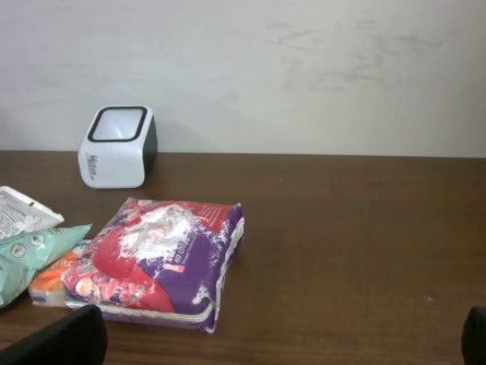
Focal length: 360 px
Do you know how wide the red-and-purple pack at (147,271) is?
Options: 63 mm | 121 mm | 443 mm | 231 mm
121 mm
